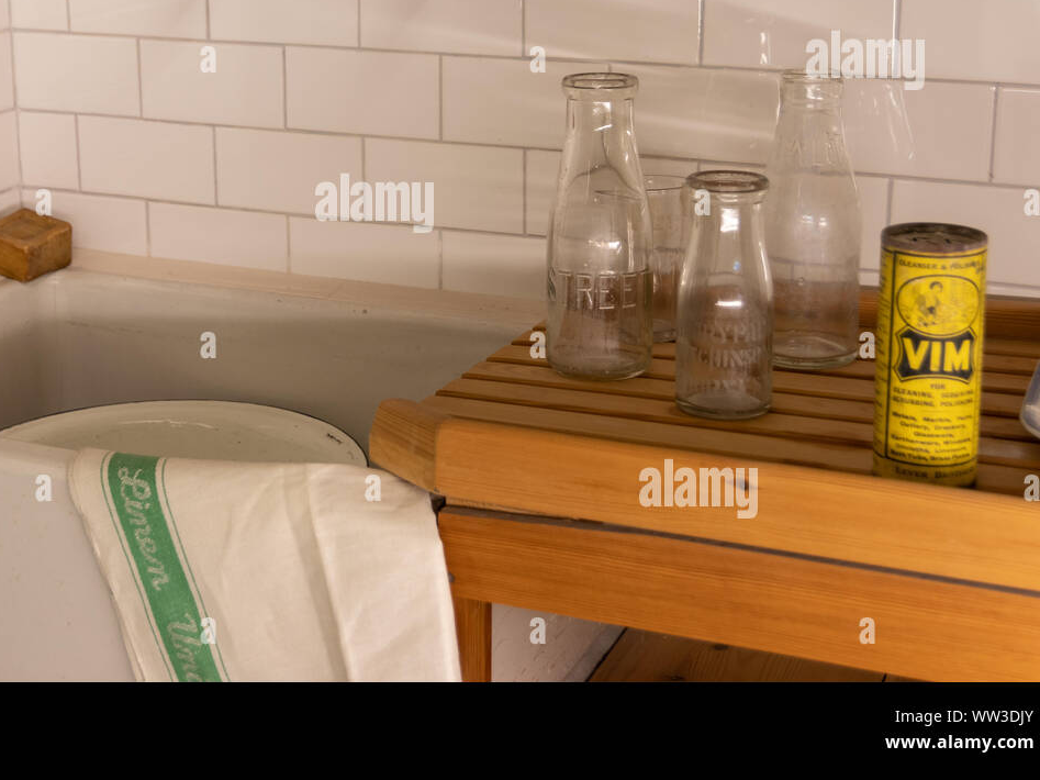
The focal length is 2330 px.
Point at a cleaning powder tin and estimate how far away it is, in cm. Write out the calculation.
Position in the image: (929, 352)
Edge pixels: (926, 480), (935, 223)
Size in pixels = √((935 − 926)² + (480 − 223)²) = 257 px
True size ≈ 16.5 cm
Depth = focal length × true size ÷ size in pixels = 2330 × 16.5 ÷ 257 = 149.6 cm
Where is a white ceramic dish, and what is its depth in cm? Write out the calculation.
Position in the image: (197, 433)
Edge pixels: (2, 430), (359, 447)
Size in pixels = √((359 − 2)² + (447 − 430)²) = 357 px
True size ≈ 31.9 cm
Depth = focal length × true size ÷ size in pixels = 2330 × 31.9 ÷ 357 = 208.2 cm
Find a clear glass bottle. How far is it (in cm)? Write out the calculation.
Position in the image: (599, 236)
Edge pixels: (599, 73), (599, 376)
Size in pixels = 376 − 73 = 303 px
True size ≈ 22.4 cm
Depth = focal length × true size ÷ size in pixels = 2330 × 22.4 ÷ 303 = 172.3 cm
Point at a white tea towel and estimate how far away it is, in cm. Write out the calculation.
Position in the image: (269, 569)
Edge pixels: (87, 526), (451, 612)
Size in pixels = √((451 − 87)² + (612 − 526)²) = 374 px
True size ≈ 27.0 cm
Depth = focal length × true size ÷ size in pixels = 2330 × 27.0 ÷ 374 = 168.2 cm
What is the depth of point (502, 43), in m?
2.061
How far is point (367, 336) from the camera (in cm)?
210.9
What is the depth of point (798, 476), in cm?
151.5
